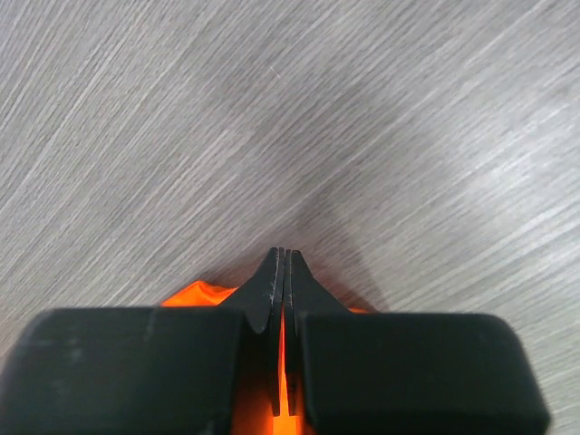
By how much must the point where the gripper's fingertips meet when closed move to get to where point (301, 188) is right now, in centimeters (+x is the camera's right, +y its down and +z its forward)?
(0.8, -3.3, 3.0)

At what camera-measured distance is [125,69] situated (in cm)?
19.2

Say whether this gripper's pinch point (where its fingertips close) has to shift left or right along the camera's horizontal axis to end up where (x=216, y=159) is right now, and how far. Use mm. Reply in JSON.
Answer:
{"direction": "left", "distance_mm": 37}

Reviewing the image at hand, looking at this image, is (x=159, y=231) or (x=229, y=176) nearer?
(x=229, y=176)

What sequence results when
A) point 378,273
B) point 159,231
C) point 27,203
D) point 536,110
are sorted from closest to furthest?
point 536,110 < point 378,273 < point 159,231 < point 27,203

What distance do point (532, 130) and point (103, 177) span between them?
0.733 feet

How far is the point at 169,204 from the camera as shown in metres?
0.203

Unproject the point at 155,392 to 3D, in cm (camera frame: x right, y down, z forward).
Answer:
(-1.2, 1.5, 3.1)

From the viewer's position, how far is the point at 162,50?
184 millimetres

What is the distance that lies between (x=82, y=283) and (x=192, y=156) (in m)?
0.124

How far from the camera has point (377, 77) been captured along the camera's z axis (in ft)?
0.518

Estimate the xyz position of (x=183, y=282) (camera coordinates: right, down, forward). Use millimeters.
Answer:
(-65, 39, 212)

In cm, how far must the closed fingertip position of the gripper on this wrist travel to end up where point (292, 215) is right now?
3.9

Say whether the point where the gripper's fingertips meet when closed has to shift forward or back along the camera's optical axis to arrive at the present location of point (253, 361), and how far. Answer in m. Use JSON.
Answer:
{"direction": "back", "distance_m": 0.100}

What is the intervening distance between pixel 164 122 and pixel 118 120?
0.031 m

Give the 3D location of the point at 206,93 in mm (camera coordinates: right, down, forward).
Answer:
(-44, -64, 182)

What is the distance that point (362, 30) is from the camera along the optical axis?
15.5 centimetres

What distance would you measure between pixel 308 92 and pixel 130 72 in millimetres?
101

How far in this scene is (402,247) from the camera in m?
0.171

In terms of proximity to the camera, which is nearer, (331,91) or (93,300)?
(331,91)

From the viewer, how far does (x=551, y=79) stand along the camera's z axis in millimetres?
140

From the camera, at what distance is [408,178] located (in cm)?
16.4

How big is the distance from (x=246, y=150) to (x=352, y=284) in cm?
8.8

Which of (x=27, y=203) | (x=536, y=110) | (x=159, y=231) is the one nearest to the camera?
(x=536, y=110)

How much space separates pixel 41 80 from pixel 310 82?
16.5 centimetres

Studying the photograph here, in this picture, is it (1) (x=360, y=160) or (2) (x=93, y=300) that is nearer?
(1) (x=360, y=160)

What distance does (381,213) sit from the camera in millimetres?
171
